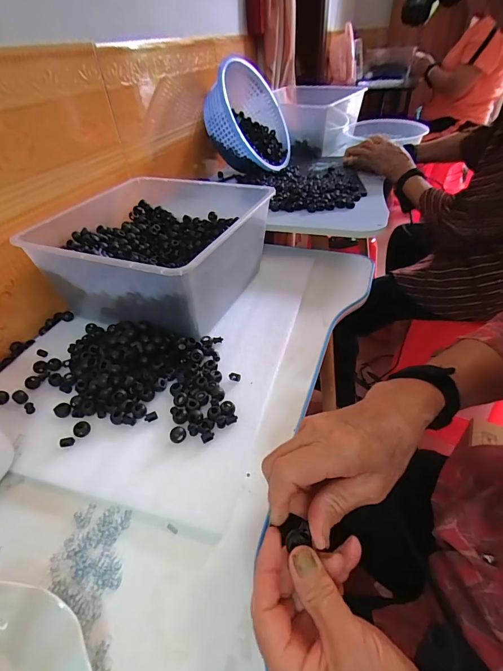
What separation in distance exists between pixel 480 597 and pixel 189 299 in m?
0.403

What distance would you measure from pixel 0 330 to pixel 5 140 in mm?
260

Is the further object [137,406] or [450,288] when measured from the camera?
[450,288]

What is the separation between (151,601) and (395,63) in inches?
114.58

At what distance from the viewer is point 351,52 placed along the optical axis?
179.1 cm

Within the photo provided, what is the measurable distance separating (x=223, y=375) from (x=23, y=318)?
1.104 ft

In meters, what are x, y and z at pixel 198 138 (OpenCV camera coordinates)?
(-0.138, -0.515, 0.915)

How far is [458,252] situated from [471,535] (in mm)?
592

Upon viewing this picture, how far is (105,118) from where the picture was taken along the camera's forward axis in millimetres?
630

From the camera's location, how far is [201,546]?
312mm

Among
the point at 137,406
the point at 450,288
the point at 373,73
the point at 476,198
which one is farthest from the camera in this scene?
the point at 373,73

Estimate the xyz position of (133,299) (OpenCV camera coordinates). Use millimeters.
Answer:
(-157, -48, 466)

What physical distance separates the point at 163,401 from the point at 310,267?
1.263ft

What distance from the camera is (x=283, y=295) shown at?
1.931 ft

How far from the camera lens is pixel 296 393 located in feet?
1.432

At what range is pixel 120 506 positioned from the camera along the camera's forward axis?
13.43 inches

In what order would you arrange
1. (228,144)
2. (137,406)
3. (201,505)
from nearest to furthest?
(201,505) < (137,406) < (228,144)

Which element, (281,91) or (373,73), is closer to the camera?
(281,91)

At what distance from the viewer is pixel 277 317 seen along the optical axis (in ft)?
1.805

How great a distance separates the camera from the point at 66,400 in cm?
43.5

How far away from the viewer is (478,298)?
2.394ft

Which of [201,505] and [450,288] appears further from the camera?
[450,288]

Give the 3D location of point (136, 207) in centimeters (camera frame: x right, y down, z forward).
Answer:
(-22.5, -25.0, 67.9)
